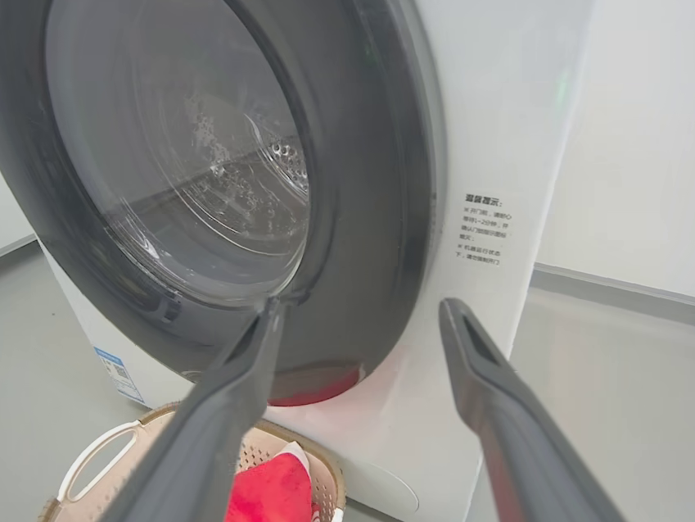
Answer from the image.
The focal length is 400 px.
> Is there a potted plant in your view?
No, there is no potted plant in view.
> Find out if the printed label at (484,231) is farther than 22 in from the camera
(Y/N)
N
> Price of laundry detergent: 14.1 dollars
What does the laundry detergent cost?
14.1 dollars
> More than 8 in between the camera and the spot at pixel (358,521)? (Y/N)
Y
> Could you estimate how far the spot at pixel (616,153) is from the camera, in inches?
around 28.2 in
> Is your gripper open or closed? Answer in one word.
Open
> Estimate, in the real 3D scene, the distance from the spot at pixel (337,237) to the printed label at (484,231). Use inches.
around 3.6 in
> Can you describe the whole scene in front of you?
A white front-loading washing machine with a round, dark-rimmed door stands on a grey floor near a pale wall. Below it is a light-coloured laundry basket holding something red. Two grey gripper fingers reach into the view from the bottom.
